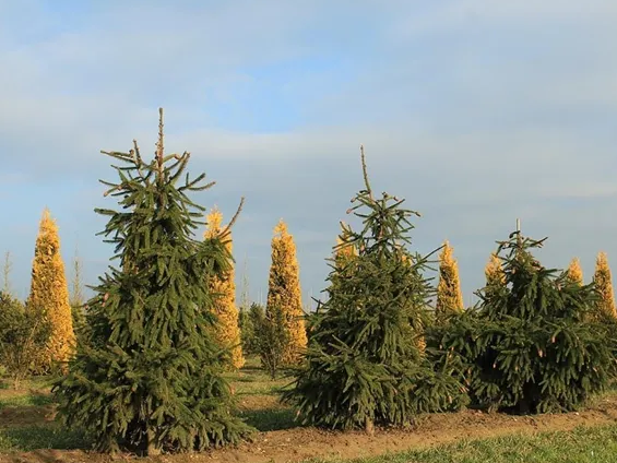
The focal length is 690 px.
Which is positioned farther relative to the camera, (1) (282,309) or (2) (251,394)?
(1) (282,309)

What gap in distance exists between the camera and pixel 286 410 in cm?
1216

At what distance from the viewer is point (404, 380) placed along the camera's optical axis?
29.3ft

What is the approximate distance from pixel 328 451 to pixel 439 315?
163 inches

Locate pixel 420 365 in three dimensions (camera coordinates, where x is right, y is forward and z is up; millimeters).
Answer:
(1554, 9465, -1849)

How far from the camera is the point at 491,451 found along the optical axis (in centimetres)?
784

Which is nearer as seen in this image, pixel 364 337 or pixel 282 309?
pixel 364 337

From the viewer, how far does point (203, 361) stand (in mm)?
7776

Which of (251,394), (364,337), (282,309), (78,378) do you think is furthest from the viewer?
(282,309)

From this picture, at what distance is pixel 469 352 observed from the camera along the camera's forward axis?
34.7 ft

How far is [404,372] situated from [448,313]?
2642mm

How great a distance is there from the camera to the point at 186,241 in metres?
7.91

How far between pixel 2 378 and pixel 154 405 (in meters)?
14.5

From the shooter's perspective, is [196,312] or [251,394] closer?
[196,312]

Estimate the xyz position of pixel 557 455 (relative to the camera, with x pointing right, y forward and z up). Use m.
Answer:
(2.84, 7.75, -2.56)

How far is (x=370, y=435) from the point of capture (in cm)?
886

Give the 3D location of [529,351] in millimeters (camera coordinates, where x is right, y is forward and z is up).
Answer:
(3334, 10309, -1808)

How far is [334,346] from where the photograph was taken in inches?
348

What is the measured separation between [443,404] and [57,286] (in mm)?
14516

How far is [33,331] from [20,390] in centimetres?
134

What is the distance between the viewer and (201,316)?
26.1ft

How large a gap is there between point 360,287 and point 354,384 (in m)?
1.38

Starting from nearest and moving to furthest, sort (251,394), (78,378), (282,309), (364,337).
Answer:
1. (78,378)
2. (364,337)
3. (251,394)
4. (282,309)
